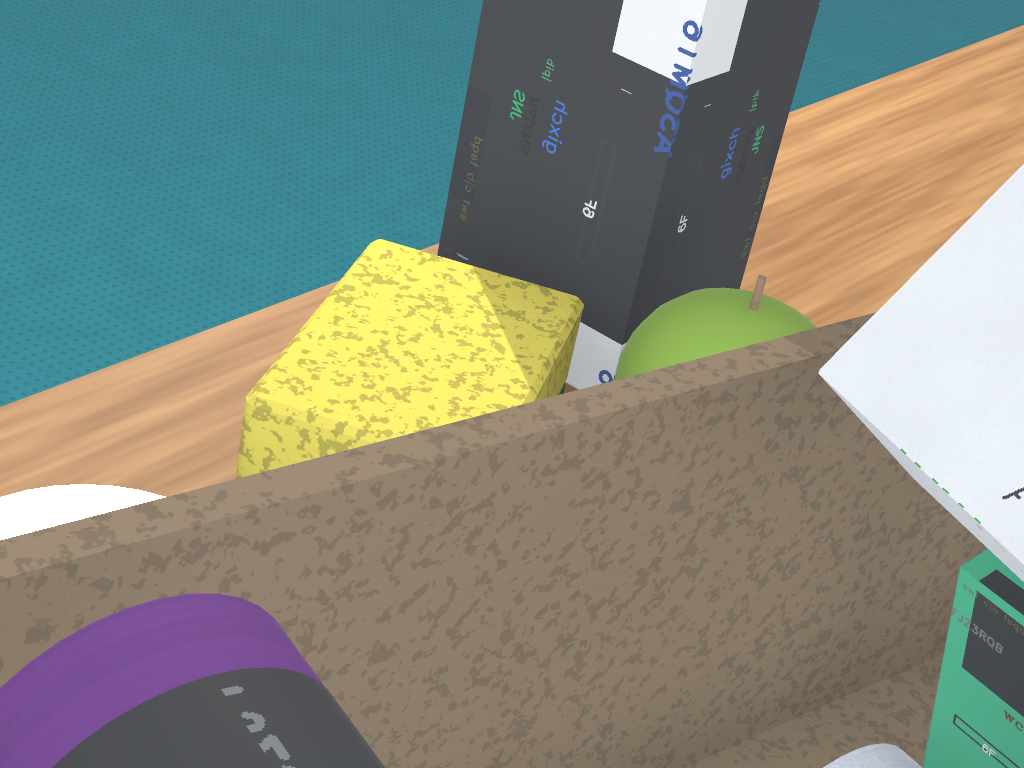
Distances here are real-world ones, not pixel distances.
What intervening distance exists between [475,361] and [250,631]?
0.913ft

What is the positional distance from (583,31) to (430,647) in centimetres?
24.6

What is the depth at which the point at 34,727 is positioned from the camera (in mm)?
235

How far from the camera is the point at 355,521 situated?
1.065 feet

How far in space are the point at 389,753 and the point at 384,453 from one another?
0.240ft

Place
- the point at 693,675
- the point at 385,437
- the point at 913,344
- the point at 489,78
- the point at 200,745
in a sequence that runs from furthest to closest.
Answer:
the point at 489,78
the point at 385,437
the point at 693,675
the point at 913,344
the point at 200,745

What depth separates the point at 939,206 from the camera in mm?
769

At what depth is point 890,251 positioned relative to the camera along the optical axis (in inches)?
28.48

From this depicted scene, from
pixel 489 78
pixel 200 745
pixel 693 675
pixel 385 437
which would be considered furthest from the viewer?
pixel 489 78

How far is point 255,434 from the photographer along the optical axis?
1.618ft

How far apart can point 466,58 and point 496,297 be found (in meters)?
2.445

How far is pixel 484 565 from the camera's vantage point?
1.163ft

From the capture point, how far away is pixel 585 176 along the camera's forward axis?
0.562 meters

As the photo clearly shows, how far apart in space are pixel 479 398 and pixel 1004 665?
0.557ft

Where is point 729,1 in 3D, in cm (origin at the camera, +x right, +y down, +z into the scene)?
(6.2, -10.9, 52.6)

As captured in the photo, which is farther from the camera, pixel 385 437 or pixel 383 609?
pixel 385 437

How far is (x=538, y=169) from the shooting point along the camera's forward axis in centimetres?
57.3

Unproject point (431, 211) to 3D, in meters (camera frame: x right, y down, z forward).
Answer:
(-0.108, -0.230, 2.472)

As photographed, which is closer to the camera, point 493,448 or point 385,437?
point 493,448

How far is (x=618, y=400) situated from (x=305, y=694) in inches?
5.04

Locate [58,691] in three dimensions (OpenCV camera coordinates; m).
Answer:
(-0.058, 0.039, 0.236)

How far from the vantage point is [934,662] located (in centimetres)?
50.0

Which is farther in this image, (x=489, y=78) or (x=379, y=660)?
(x=489, y=78)
